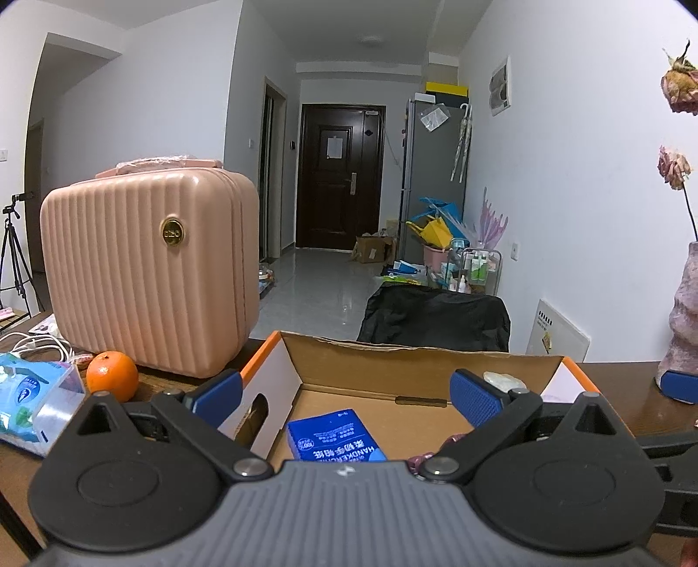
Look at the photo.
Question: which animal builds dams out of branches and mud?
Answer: beavers build dams out of branches and mud.

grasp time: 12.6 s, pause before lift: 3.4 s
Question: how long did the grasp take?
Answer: the grasp took 12.6 s.

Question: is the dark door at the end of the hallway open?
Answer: no, it's closed

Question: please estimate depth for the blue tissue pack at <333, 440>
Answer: 21 cm

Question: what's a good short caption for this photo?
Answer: gripper over an open cardboard box

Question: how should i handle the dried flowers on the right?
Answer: gently, they're brittle and could crumble

